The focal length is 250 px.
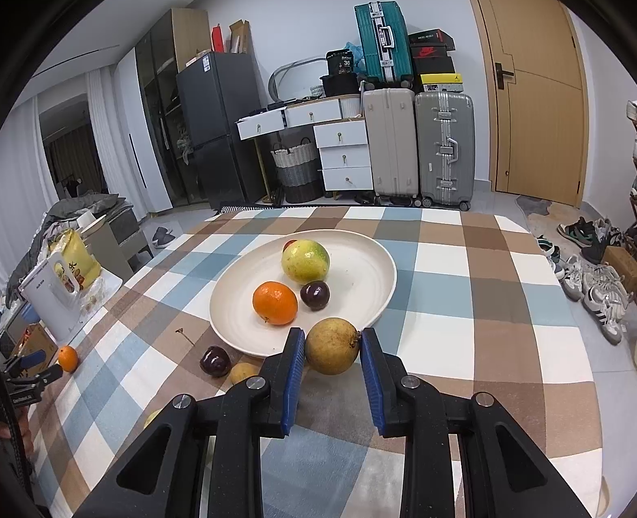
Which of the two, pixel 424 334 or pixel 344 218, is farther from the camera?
pixel 344 218

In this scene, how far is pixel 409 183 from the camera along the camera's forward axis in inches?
61.29

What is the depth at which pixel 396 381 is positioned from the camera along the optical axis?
0.253ft

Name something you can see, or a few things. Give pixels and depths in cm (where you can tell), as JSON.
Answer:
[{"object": "small yellow fruit", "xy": [243, 372]}, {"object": "loose stem", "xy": [181, 332], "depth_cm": 26.3}, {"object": "dark purple fruit", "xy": [314, 295], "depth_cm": 24.3}, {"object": "green-yellow fruit", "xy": [305, 261], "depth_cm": 26.3}, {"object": "white plate", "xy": [368, 262], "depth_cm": 29.7}, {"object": "brown-yellow round fruit", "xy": [331, 345], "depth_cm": 11.6}]

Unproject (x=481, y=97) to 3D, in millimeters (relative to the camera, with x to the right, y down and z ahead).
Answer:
(1233, -1291, 1314)

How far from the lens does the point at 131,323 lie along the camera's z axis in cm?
29.6

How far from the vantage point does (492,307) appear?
20.6 centimetres

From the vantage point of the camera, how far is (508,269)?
243 millimetres

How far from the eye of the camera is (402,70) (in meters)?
1.171

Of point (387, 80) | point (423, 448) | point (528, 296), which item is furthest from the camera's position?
point (387, 80)

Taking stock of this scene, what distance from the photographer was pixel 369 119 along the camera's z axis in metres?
1.417

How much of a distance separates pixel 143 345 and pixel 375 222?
40.1 cm

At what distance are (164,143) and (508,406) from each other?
3.359 metres

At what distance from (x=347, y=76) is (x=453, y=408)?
1830mm

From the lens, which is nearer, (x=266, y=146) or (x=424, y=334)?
(x=424, y=334)

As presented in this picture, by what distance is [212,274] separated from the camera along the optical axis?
0.373 meters

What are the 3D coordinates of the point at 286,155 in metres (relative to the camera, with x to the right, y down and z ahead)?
(-0.259, -0.813, 1.820)

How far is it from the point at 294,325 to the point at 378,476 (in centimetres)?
16.3
